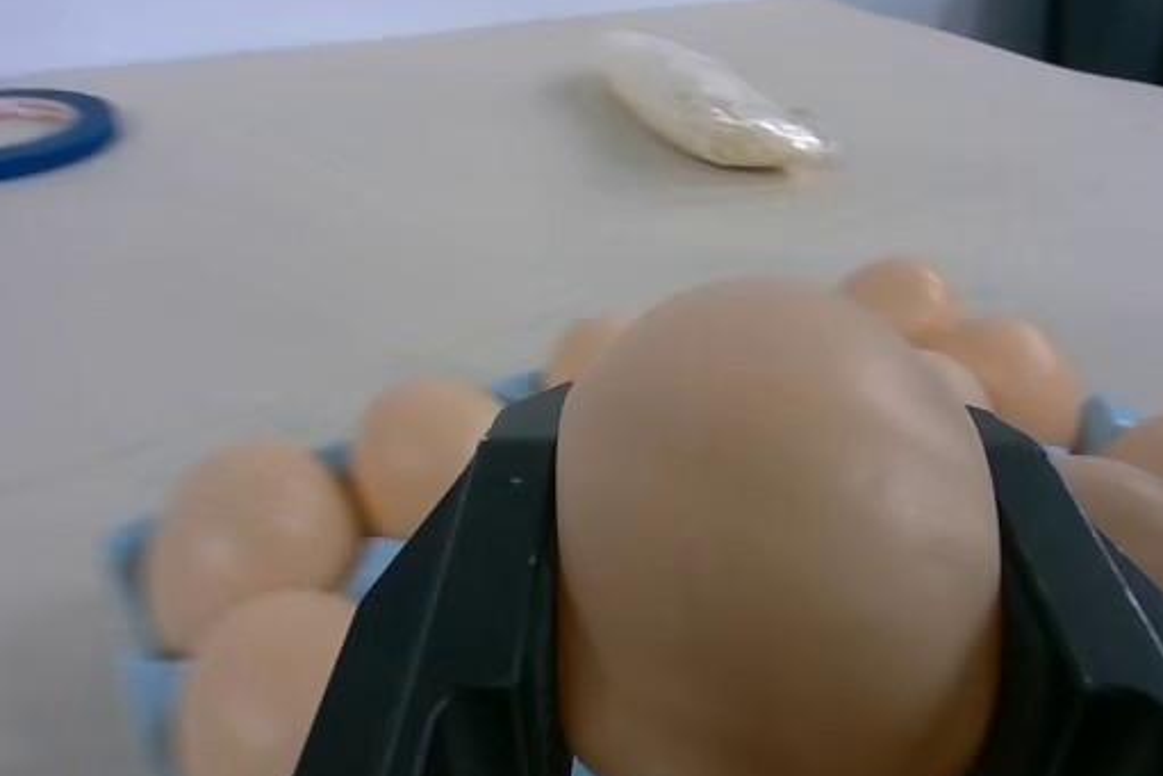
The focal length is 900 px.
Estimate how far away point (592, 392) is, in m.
0.07
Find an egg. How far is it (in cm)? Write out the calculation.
Pixel: (777, 515)
Opposite edges: (560, 575), (997, 566)
Size in pixels = sqrt((997 - 560)^2 + (575 - 566)^2) = 437 px
True size: about 3.3 cm
Distance = focal length * true size / size in pixels = 900 * 3.3 / 437 = 6.8 cm
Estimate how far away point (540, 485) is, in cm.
7.2
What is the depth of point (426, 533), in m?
0.07
